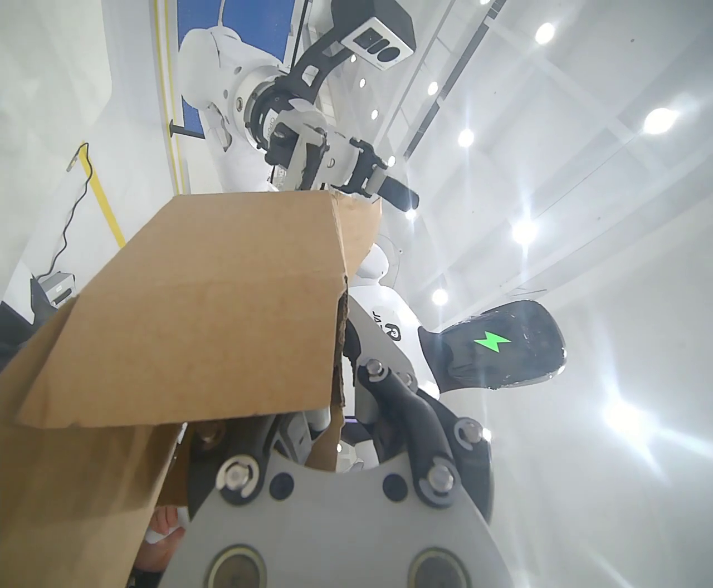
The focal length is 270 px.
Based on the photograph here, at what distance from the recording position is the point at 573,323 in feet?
10.399

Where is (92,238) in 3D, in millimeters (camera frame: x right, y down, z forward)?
(-1505, -365, 1532)

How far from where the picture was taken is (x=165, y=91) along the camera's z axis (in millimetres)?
2407

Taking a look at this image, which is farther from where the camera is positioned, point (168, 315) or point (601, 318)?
point (601, 318)

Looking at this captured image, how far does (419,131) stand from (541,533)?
666.0 centimetres

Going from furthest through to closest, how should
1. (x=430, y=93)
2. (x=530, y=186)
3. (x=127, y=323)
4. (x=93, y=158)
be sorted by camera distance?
1. (x=430, y=93)
2. (x=530, y=186)
3. (x=93, y=158)
4. (x=127, y=323)

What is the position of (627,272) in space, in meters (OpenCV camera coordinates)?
(3.194, -0.300, 2.753)

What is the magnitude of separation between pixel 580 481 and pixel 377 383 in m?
4.241

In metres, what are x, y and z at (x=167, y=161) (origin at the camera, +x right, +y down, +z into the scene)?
(-1.892, -1.508, 2.821)

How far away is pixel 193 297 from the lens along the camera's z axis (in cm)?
6.6

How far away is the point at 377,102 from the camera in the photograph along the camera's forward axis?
5.899 metres

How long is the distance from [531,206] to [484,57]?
8.750 feet

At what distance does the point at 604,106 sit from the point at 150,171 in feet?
16.559

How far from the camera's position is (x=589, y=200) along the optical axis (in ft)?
10.280

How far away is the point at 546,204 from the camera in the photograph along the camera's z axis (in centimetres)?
354.2

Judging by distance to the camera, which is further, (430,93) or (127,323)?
(430,93)

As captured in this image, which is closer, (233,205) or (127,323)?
(127,323)

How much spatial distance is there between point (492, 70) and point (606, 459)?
5.511 metres

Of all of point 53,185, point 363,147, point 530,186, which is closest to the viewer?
point 363,147

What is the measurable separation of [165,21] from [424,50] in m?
4.699

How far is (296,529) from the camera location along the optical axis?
0.160 feet

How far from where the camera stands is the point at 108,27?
1306 millimetres
